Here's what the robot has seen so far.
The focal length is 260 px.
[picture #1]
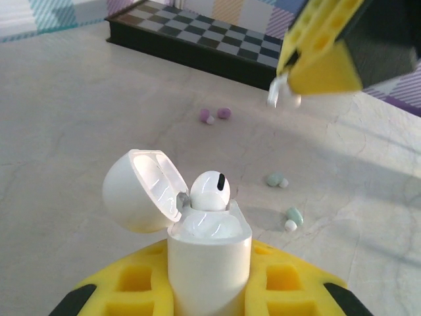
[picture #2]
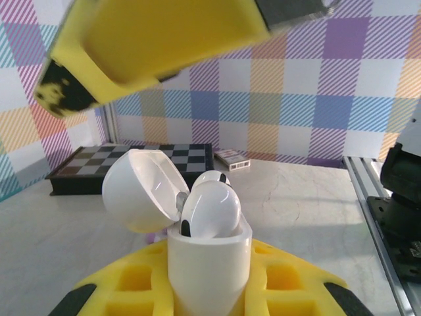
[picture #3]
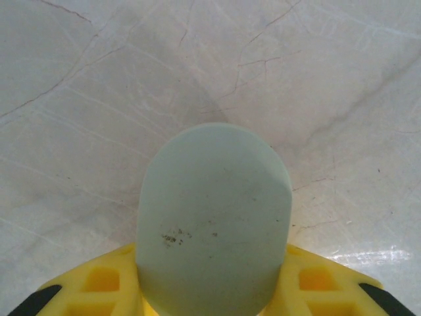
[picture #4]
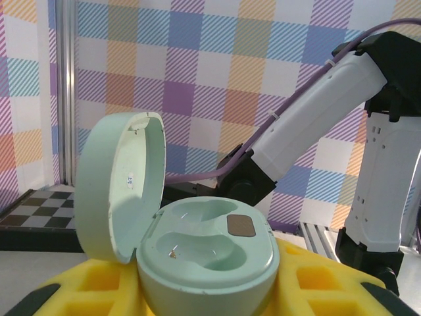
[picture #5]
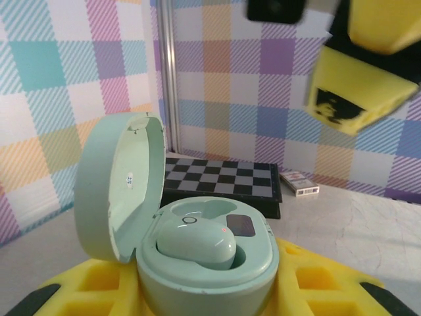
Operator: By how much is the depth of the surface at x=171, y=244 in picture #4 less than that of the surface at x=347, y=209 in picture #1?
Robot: 25.0 cm
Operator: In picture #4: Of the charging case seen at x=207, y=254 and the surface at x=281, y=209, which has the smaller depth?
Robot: the charging case seen at x=207, y=254
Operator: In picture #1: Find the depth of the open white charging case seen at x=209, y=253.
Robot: around 5.4 cm
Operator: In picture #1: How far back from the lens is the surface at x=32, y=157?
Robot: around 28.6 cm
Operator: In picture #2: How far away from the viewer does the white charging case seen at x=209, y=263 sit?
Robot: around 5.4 cm
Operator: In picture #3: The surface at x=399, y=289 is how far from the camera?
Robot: around 9.5 cm
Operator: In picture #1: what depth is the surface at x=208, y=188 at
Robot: around 8.5 cm
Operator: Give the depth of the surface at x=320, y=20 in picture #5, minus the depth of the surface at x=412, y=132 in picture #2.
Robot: 24.5 cm
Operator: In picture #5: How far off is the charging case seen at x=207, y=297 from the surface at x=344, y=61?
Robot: around 14.3 cm
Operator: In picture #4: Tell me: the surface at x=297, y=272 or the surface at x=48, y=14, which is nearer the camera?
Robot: the surface at x=297, y=272
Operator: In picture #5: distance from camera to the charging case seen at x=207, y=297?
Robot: around 5.4 cm
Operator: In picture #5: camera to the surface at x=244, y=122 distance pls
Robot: around 78.0 cm
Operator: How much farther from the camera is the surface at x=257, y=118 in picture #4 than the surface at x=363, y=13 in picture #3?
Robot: 62.0 cm
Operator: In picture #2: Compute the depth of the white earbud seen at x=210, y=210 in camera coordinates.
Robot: around 5.9 cm
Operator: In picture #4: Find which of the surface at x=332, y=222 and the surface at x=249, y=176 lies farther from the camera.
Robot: the surface at x=332, y=222
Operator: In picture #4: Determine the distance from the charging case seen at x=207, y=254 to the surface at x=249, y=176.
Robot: around 25.6 cm
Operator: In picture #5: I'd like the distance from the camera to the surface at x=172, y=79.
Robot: around 82.3 cm
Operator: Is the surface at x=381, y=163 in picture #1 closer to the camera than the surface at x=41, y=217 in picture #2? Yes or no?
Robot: yes
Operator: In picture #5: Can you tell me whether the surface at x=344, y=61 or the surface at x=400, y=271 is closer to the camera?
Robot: the surface at x=344, y=61
